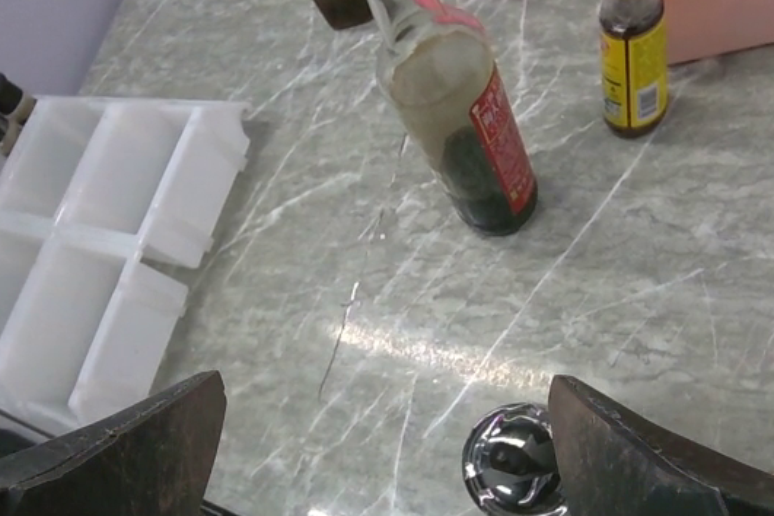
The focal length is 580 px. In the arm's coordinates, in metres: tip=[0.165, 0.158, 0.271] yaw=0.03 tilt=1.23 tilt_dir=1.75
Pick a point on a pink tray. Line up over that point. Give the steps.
Pink tray: pixel (720, 12)
Going straight down, the gripper lands at: (515, 449)
Gap right in the image ~ 0.142 m
Gap up in the image ~ 0.287 m
Image right, in the arm's axes = (cos(yaw), sin(yaw)) = (cos(0.03), sin(0.03)) = (1.000, 0.030)
Image up, in the arm's axes = (-sin(yaw), cos(yaw)) = (-0.030, 1.000)
Move = gap right * image right + gap up * image up = 0.142 * (1.000, 0.030) + 0.287 * (-0.030, 1.000) = (0.133, 0.291) m
New position = tip + move = (0.165, 0.158) + (0.133, 0.291) = (0.298, 0.449) m
Length of the move = sqrt(0.133**2 + 0.291**2) = 0.320 m
Lined up before the move (within 0.02 m)? 0.320 >= 0.02, so no
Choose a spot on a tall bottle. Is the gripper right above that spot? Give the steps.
Tall bottle: pixel (436, 73)
Going straight down, the gripper lands at: (515, 449)
Gap right in the image ~ -0.015 m
Gap up in the image ~ 0.185 m
Image right, in the arm's axes = (cos(yaw), sin(yaw)) = (cos(0.03), sin(0.03)) = (1.000, 0.030)
Image up, in the arm's axes = (-sin(yaw), cos(yaw)) = (-0.030, 1.000)
Move = gap right * image right + gap up * image up = -0.015 * (1.000, 0.030) + 0.185 * (-0.030, 1.000) = (-0.021, 0.185) m
New position = tip + move = (0.165, 0.158) + (-0.021, 0.185) = (0.144, 0.343) m
Length of the move = sqrt((-0.021)**2 + 0.185**2) = 0.186 m
Lined up (within 0.02 m)? 0.186 >= 0.02, so no
